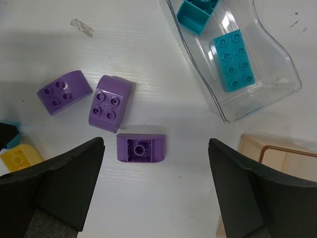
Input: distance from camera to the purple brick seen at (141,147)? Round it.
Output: 9 inches
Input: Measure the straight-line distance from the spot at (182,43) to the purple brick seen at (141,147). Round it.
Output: 5 inches
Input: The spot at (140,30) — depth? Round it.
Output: 9 inches
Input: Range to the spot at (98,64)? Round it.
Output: 10 inches
